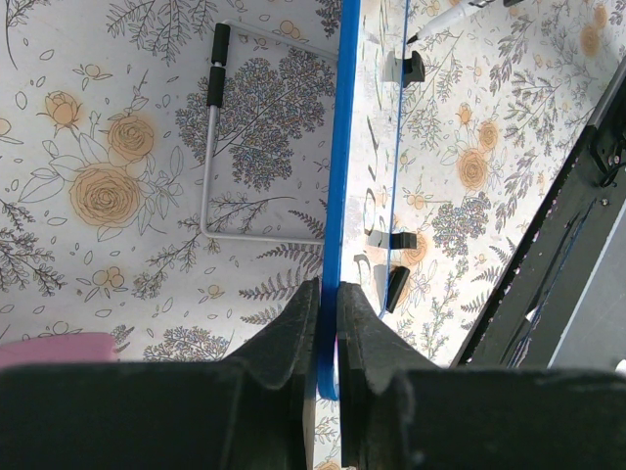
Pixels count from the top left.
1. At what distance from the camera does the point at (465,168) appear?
16 inches
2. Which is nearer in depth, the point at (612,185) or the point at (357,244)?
the point at (357,244)
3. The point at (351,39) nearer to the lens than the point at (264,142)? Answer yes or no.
yes
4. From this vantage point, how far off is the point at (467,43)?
16 inches
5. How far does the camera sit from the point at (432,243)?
16 inches
